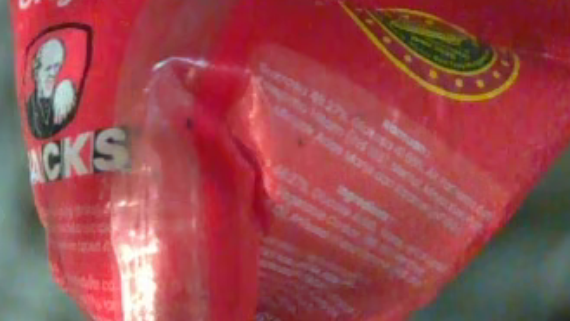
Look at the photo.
Of the two, the spot at pixel 18,186 and the spot at pixel 423,2, the one nearest the camera is the spot at pixel 423,2.
Of the two, the spot at pixel 6,196 and the spot at pixel 392,158, the one nearest the camera is the spot at pixel 392,158.
The range from the camera to the spot at pixel 16,179 is thirteen centimetres.
The z-distance from the camera to the spot at pixel 539,210 is thirteen centimetres.
The distance from the spot at pixel 423,2 to the spot at pixel 16,179 is ten centimetres.
Judging by eye, the spot at pixel 489,283 is thirteen centimetres from the camera.
